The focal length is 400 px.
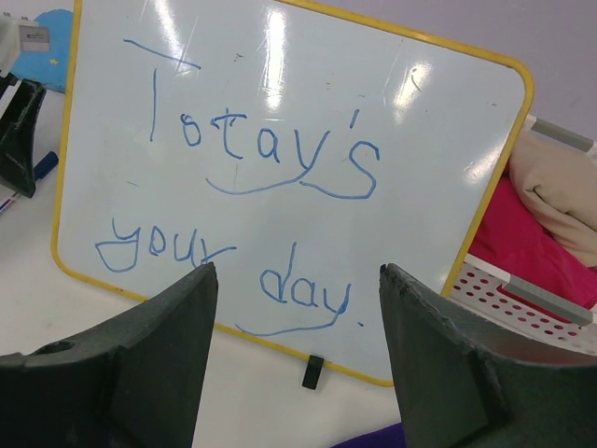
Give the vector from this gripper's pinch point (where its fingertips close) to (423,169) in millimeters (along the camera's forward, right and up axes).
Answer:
(148, 93, 58)

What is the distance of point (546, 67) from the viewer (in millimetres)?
572

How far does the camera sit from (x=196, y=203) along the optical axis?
33.7 cm

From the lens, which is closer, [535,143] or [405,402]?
[405,402]

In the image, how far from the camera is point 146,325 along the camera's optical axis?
0.087 meters

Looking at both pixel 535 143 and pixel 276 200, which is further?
pixel 535 143

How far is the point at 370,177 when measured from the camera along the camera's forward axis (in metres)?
0.306

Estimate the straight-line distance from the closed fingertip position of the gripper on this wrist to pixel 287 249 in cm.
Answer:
18.4

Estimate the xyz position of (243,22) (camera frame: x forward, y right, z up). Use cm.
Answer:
(29.4, -4.0, 14.7)

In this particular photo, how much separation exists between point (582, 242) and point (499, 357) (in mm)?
442

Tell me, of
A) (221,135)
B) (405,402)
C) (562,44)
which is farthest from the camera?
(562,44)

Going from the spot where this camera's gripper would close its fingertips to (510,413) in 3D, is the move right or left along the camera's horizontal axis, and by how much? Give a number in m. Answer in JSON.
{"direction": "right", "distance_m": 0.031}

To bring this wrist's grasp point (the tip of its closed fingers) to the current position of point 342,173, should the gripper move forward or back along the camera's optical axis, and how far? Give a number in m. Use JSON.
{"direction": "forward", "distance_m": 0.160}

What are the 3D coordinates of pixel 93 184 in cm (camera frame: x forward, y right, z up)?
(35.0, -17.7, 3.4)

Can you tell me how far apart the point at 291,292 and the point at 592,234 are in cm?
32.6

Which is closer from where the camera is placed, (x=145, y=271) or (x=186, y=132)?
(x=186, y=132)

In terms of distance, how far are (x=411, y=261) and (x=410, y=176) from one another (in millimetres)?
67

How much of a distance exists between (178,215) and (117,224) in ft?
0.198

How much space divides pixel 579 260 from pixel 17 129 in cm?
58.0

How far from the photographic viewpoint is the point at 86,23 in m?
0.314

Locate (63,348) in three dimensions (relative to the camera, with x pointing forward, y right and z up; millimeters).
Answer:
(74, -43, -23)

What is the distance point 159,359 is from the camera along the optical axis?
8.7 cm

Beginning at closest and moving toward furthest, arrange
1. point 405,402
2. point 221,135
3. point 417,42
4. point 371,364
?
point 405,402
point 417,42
point 221,135
point 371,364

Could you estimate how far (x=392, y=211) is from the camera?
1.017 ft

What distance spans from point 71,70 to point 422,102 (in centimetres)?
27.8

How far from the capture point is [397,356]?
0.121 m

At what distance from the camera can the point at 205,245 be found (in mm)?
346
